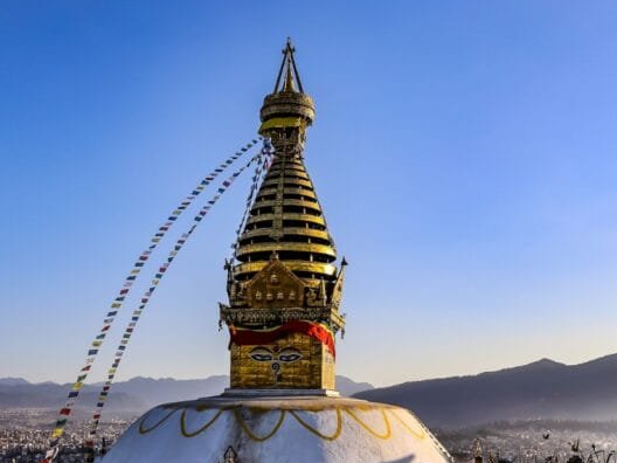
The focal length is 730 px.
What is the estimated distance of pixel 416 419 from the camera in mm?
25856

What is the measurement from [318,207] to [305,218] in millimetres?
1118

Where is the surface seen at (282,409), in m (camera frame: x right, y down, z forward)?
(-0.84, 5.65, 22.84)

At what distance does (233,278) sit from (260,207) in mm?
3115

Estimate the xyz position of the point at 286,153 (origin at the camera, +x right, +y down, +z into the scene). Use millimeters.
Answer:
(-925, -3285, 30792)

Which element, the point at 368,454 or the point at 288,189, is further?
the point at 288,189

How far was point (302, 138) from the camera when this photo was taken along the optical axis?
103ft

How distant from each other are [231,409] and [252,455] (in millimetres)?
2134

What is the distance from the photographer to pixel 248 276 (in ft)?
92.1

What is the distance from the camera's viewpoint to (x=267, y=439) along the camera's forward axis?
21794 millimetres

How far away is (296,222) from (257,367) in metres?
5.90

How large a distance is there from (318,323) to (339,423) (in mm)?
4833

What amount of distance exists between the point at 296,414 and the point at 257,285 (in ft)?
19.5

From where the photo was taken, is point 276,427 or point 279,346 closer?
point 276,427

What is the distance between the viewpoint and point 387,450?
73.0 ft

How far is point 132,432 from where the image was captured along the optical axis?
25039 millimetres

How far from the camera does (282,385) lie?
85.6ft

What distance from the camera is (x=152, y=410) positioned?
85.0 ft

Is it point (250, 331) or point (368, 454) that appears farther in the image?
point (250, 331)

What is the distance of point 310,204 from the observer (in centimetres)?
2932

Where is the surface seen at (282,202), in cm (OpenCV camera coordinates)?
(-106, -114, 2895)
